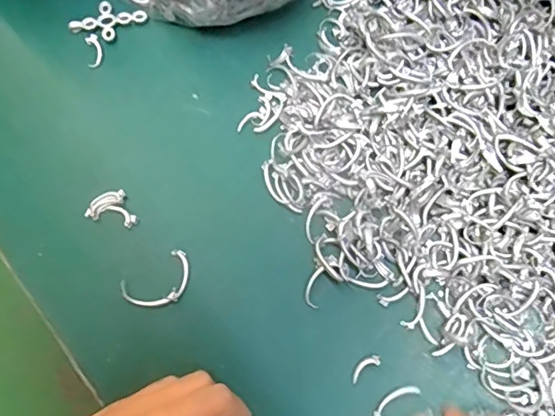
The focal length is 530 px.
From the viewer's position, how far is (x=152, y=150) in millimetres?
332

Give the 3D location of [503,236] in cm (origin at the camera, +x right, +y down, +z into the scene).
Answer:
(13.4, 1.7, 31.5)

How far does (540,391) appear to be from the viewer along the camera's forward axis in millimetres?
300

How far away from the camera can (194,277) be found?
0.313m

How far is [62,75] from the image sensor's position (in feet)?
1.115

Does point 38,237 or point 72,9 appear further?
point 72,9

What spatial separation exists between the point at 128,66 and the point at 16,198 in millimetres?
108

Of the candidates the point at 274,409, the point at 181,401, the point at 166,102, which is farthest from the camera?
the point at 166,102

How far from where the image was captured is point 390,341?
30.8 cm

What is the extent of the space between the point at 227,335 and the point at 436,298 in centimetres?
12.5

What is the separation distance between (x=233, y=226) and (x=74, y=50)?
155 millimetres

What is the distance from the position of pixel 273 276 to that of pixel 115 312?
0.094 metres

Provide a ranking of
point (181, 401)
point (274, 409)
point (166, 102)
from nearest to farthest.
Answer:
point (181, 401), point (274, 409), point (166, 102)

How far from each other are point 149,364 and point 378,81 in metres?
0.221

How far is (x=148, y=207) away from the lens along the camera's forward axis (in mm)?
323

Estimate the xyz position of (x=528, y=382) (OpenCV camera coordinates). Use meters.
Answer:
(0.143, 0.100, 0.303)

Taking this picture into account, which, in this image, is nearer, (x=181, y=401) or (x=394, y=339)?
(x=181, y=401)

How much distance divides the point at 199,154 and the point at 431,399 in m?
0.199

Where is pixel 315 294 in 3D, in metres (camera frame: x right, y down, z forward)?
(0.022, 0.051, 0.311)

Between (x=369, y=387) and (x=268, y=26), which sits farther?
(x=268, y=26)

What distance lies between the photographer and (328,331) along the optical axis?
30.6cm

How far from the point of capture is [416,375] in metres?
0.304

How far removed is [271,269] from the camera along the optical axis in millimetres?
315
